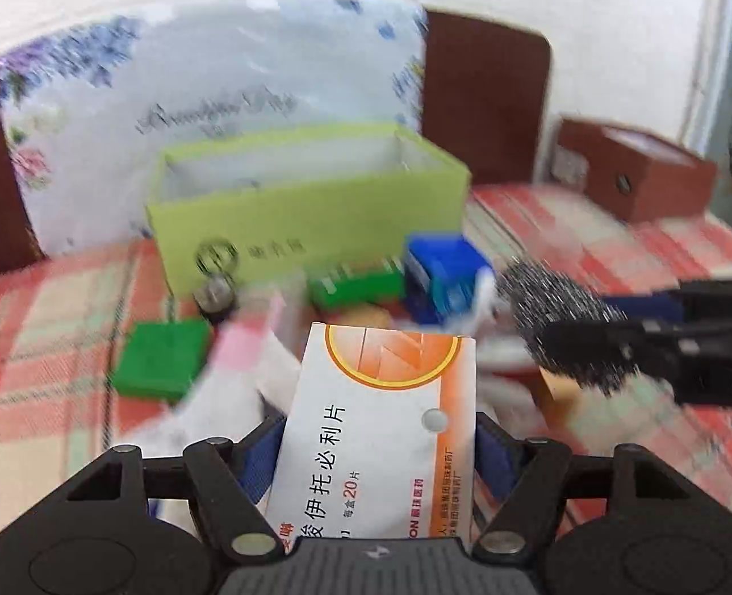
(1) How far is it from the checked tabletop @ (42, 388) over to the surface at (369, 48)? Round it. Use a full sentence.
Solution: Measured in 3D, the distance from the checked tabletop @ (42, 388) to the surface at (369, 48) is 18 inches.
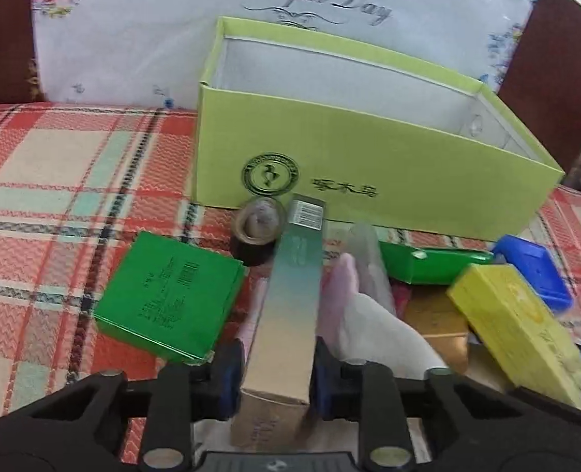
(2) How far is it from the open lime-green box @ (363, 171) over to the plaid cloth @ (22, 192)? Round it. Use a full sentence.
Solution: Measured in 3D, the distance from the open lime-green box @ (363, 171) to the plaid cloth @ (22, 192) is 9 inches.
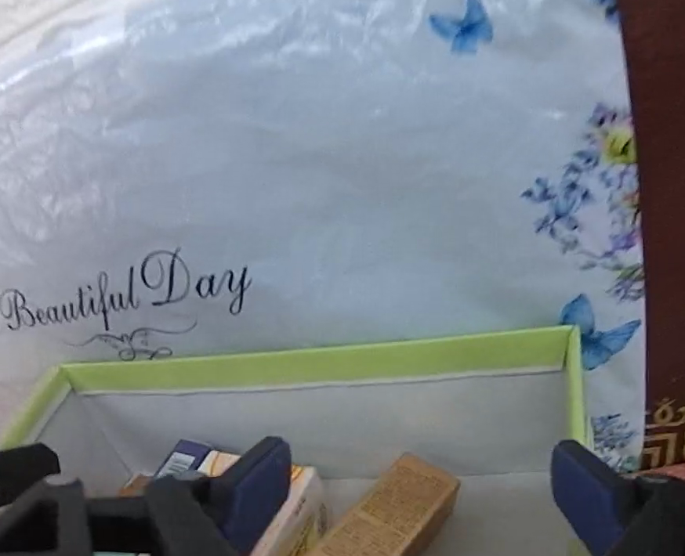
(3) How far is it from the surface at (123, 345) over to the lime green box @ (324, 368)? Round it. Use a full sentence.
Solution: Measured in 3D, the distance from the surface at (123, 345) to the lime green box @ (324, 368) is 4 inches.
